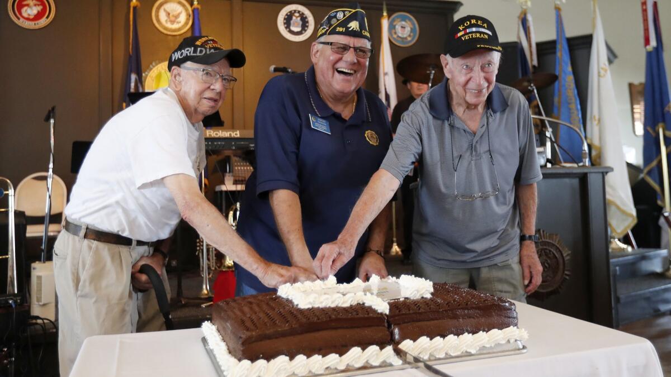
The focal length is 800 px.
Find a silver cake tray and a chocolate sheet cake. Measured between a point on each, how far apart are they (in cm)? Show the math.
Silver cake tray: at (380, 369), depth ≈ 203.8 cm
Chocolate sheet cake: at (351, 323), depth ≈ 209.6 cm
Gap in the image plane ≈ 12.9 cm
Depth gap = 209.6 − 203.8 = 5.8 cm
Distance = √(gap in the image plane² + depth gap²) = √(12.9² + 5.8²) = 14.1 cm
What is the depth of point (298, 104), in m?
3.034
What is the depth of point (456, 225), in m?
3.027
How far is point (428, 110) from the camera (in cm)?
307.2
